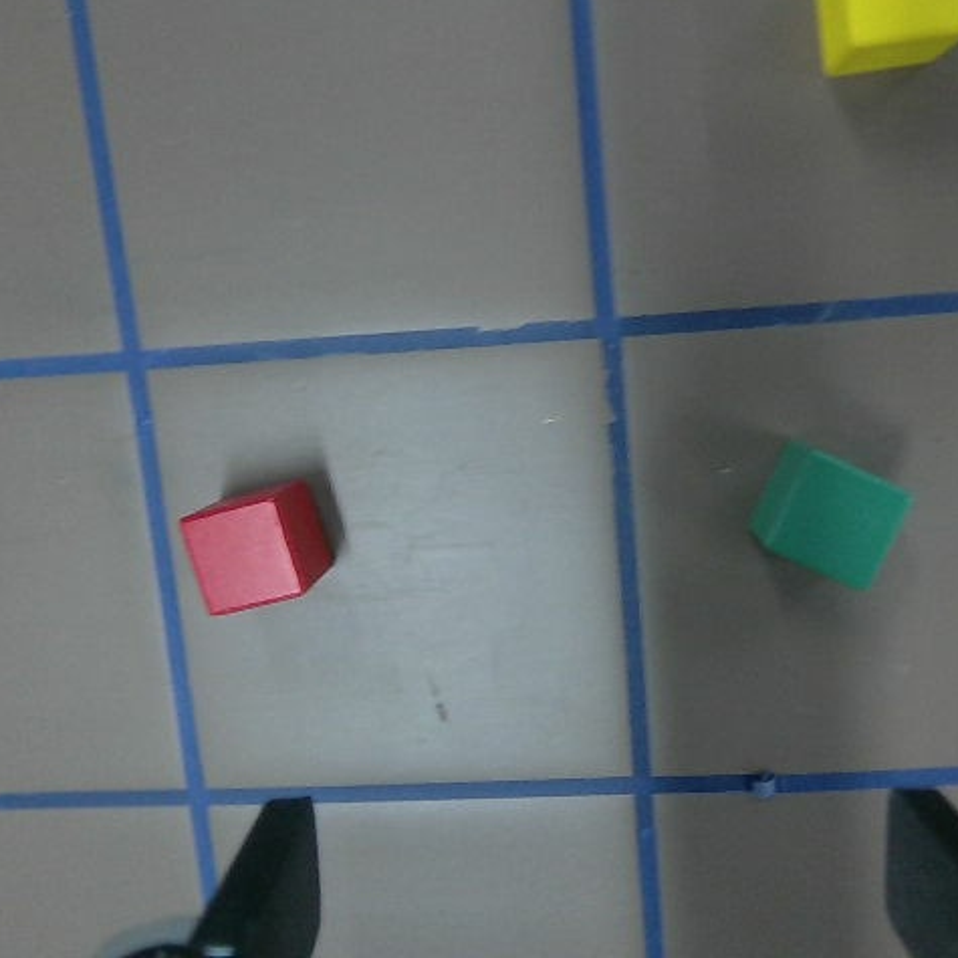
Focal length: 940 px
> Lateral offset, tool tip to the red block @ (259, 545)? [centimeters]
left 13.5
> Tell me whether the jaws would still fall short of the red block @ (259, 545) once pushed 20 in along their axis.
Nope.
